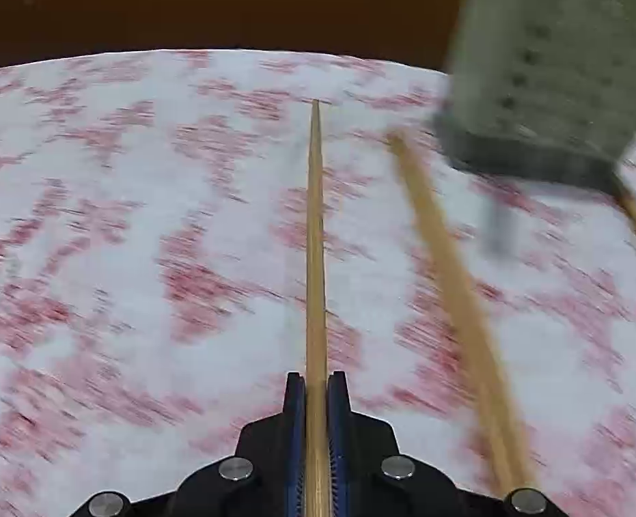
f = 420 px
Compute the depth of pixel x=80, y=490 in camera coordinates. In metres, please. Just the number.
0.096
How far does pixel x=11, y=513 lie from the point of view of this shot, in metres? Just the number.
0.085
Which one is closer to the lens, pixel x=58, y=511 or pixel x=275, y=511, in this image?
pixel x=275, y=511
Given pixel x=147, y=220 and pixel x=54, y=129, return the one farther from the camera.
pixel x=54, y=129
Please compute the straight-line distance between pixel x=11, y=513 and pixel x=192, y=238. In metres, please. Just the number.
0.125
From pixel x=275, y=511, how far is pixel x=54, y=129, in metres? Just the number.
0.247
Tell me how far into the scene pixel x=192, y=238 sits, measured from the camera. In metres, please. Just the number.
0.165
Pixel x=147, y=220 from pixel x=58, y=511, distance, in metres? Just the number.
0.120
